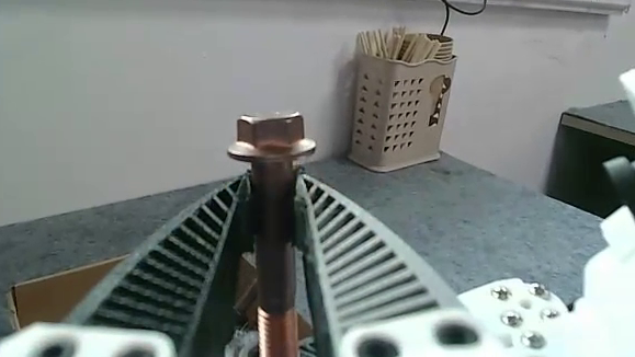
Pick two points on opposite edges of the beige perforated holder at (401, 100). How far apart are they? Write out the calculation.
Real size ≈ 12.6 cm
Opposite edges: (355, 108), (444, 117)
Size in the image = sqrt((444 - 355)^2 + (117 - 108)^2) = 89 px
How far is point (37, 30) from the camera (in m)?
0.425
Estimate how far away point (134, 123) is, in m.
0.502
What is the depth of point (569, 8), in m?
0.888
